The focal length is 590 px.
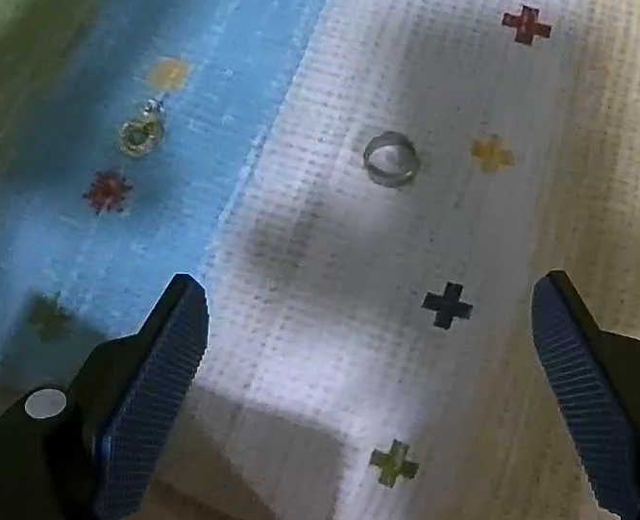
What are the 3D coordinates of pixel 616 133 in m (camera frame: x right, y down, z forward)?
(0.111, -0.045, 0.199)

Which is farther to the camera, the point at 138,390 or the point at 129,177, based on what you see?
the point at 129,177

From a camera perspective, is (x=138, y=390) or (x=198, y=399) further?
(x=198, y=399)

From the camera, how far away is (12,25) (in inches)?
10.43

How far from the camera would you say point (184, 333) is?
0.110 metres

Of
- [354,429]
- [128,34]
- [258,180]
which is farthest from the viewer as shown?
[128,34]

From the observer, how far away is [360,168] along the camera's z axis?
0.704ft

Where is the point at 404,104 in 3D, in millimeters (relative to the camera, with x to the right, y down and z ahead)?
(32, -59, 216)

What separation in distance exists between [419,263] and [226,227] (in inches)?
2.86

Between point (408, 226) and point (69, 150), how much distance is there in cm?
14.9

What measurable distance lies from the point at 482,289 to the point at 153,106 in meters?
0.153

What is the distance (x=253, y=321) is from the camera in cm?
20.9

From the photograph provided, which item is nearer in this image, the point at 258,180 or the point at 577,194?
the point at 577,194

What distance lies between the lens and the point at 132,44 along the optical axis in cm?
25.0

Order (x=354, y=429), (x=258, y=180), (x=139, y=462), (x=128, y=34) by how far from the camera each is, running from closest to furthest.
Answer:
1. (x=139, y=462)
2. (x=354, y=429)
3. (x=258, y=180)
4. (x=128, y=34)

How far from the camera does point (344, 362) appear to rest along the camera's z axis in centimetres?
20.0

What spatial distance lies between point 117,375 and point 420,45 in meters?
0.181

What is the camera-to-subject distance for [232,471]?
0.198 meters

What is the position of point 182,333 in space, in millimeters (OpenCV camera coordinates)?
(-26, 14, 109)

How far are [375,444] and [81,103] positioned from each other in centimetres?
18.8

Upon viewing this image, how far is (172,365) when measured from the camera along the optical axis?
0.104 m

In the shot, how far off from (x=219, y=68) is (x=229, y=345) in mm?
114

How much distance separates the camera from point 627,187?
0.634 ft
